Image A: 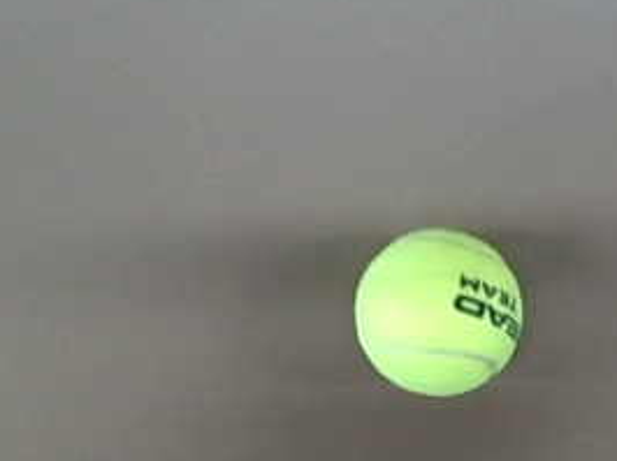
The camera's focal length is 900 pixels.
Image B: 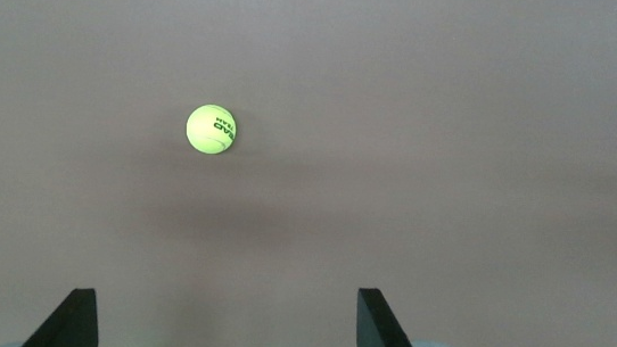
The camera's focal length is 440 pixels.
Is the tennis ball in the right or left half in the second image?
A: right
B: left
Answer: B
